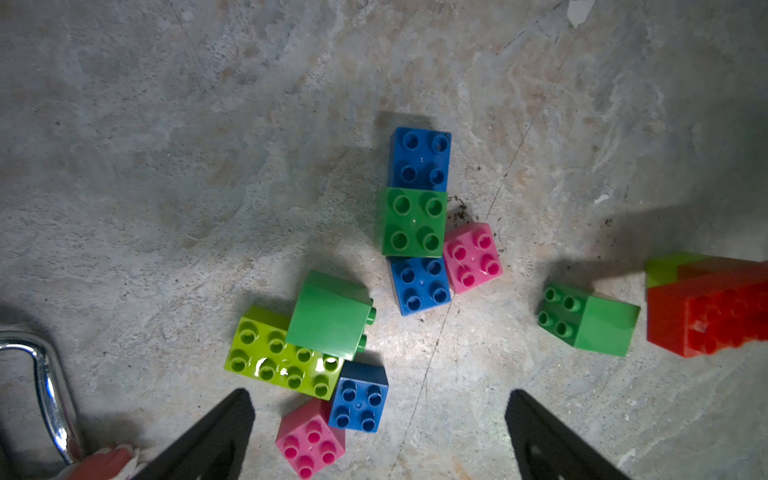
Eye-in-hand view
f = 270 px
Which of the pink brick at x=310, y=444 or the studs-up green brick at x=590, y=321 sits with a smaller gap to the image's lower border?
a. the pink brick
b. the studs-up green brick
a
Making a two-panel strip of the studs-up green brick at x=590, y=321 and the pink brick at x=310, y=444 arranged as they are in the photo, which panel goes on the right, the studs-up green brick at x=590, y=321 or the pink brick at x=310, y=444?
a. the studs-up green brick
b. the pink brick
a
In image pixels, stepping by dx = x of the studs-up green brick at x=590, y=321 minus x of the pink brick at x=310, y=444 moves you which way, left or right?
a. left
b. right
b
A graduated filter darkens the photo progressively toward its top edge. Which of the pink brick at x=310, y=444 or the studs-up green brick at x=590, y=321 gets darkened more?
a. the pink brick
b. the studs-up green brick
b
